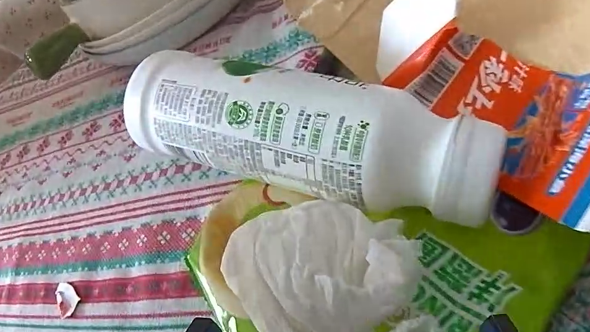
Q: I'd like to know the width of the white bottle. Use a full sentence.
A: The white bottle is approximately 4.8 cm in width.
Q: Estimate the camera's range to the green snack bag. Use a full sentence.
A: From the lens, the green snack bag is about 14.6 cm away.
